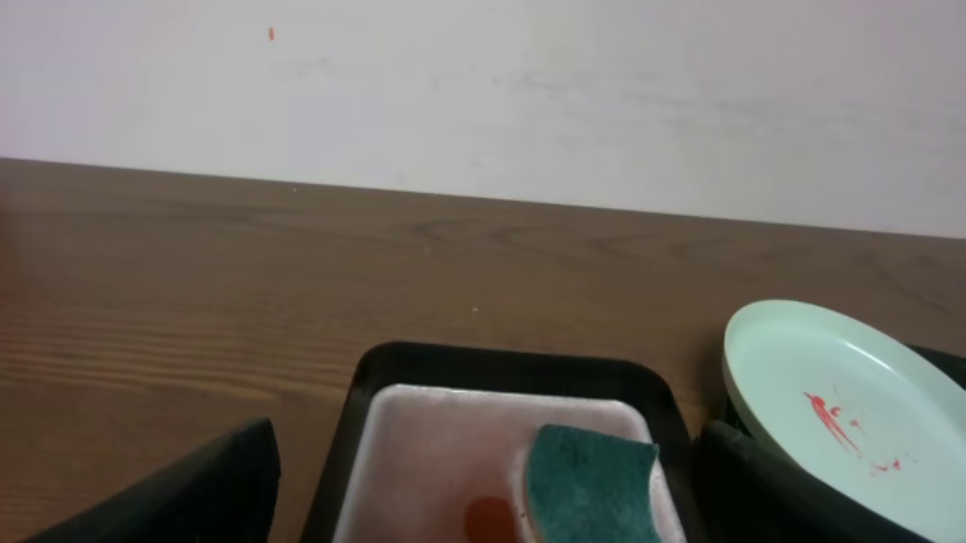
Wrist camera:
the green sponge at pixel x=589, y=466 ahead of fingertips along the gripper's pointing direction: 111 mm
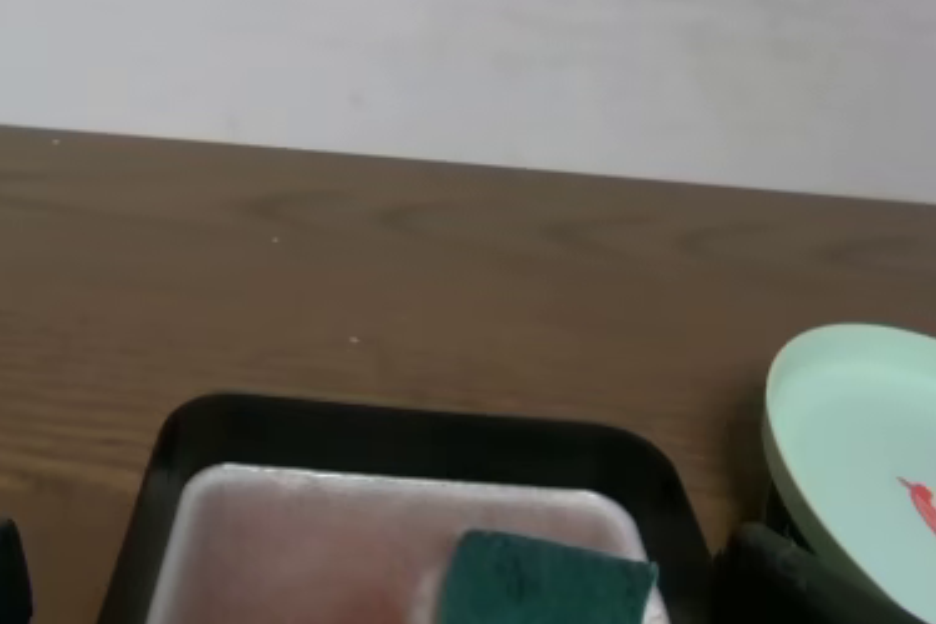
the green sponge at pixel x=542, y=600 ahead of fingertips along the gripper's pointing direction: 111 mm
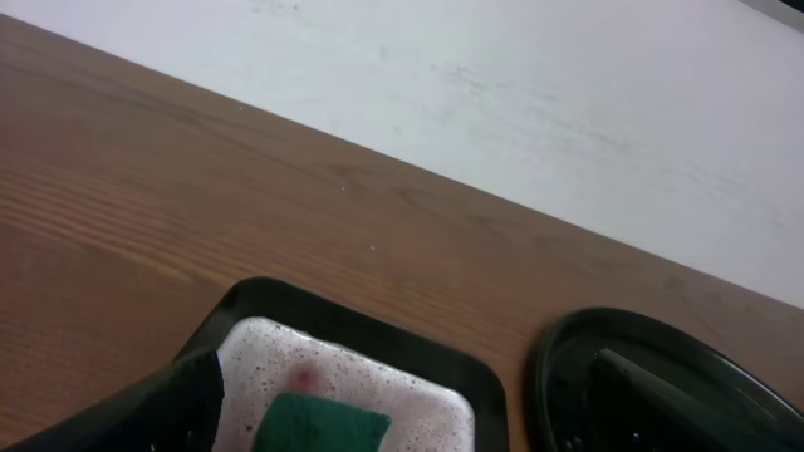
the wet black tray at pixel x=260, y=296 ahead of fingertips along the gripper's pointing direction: 144 mm
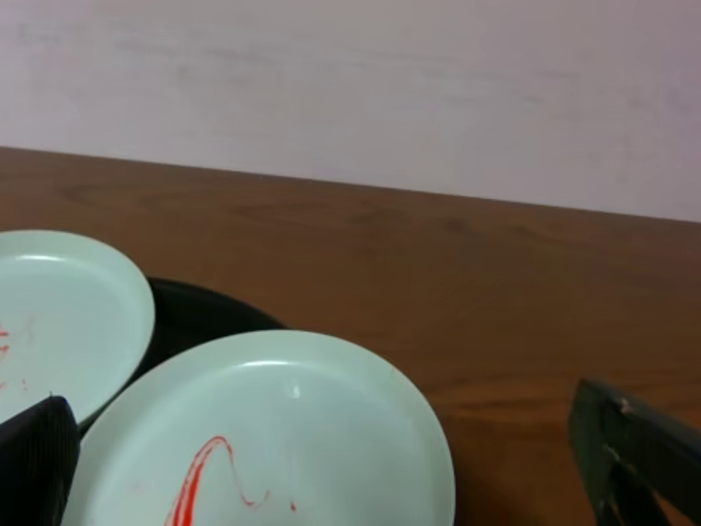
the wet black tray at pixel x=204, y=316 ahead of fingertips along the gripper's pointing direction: 233 mm
